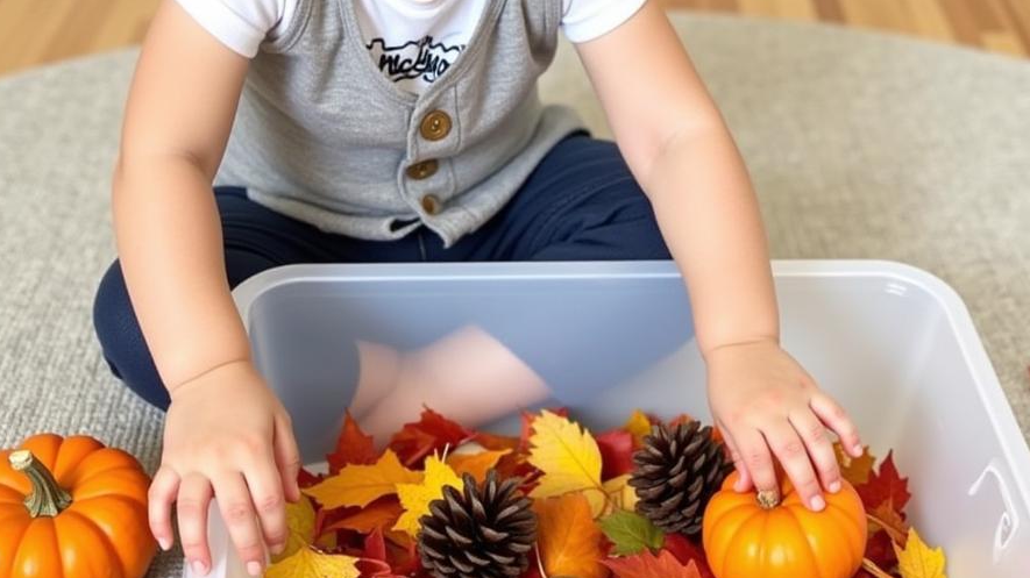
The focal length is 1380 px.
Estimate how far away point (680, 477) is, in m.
0.749
